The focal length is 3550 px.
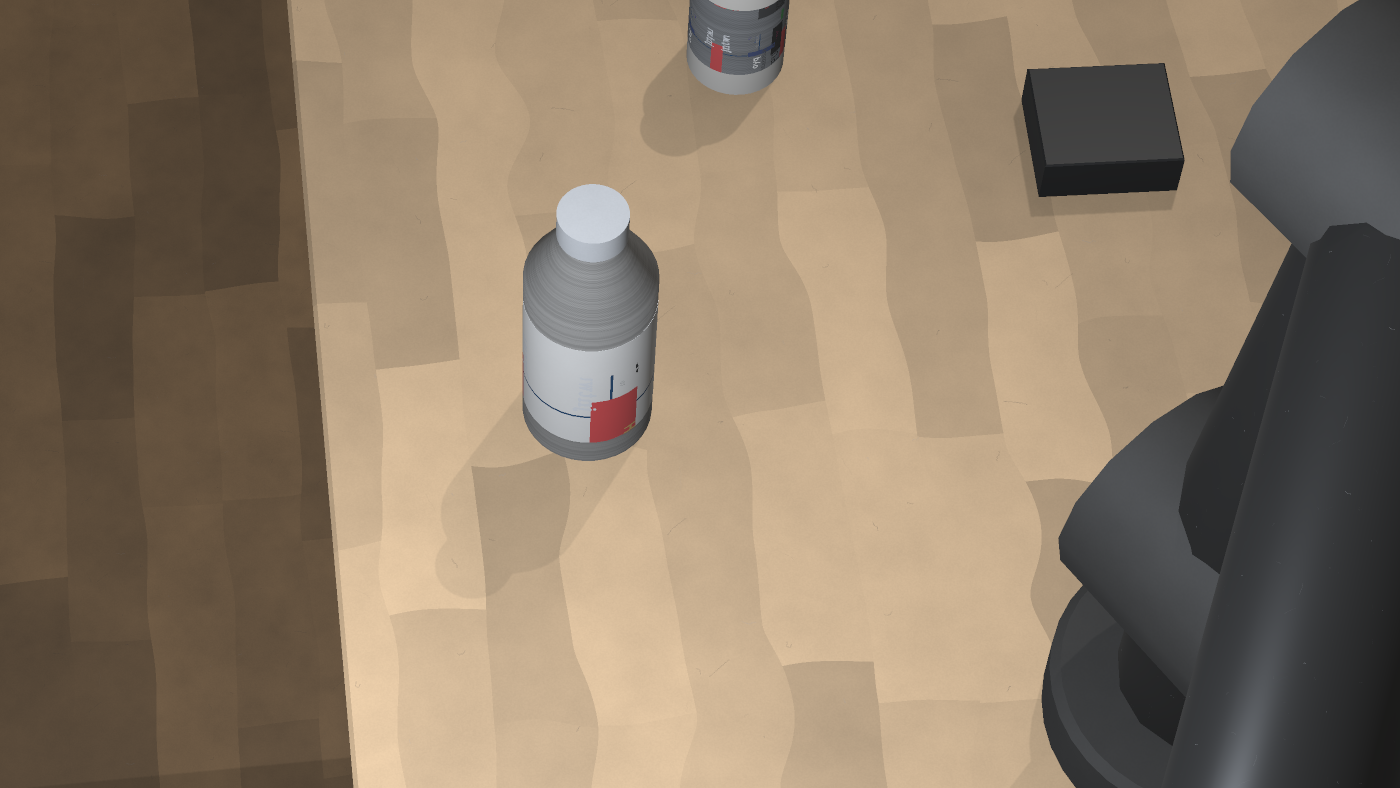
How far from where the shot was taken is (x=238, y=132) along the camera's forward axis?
254.5 cm

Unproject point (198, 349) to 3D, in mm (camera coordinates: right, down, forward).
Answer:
(-345, -31, 2441)

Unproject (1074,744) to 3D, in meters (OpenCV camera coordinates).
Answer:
(0.153, 0.143, 1.448)

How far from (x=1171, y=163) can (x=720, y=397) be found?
239mm

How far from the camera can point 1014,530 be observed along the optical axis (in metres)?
1.539

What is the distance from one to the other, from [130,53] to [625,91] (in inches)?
39.32

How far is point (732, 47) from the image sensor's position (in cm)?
163.4

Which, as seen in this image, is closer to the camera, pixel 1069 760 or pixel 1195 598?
pixel 1195 598

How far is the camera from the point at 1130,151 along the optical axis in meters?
1.624

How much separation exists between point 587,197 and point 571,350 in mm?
69

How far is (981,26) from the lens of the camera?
169.2 centimetres

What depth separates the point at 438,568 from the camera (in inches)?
59.68

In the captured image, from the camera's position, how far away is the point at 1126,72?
1.649m

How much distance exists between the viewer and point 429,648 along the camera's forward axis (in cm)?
149.4

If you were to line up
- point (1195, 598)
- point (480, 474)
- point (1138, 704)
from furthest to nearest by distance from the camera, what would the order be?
point (480, 474) > point (1138, 704) > point (1195, 598)

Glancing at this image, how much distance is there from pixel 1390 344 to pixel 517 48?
61.1 centimetres

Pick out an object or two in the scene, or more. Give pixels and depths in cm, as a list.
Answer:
- bottle (589, 329): 146.5 cm

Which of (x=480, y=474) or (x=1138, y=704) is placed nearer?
(x=1138, y=704)
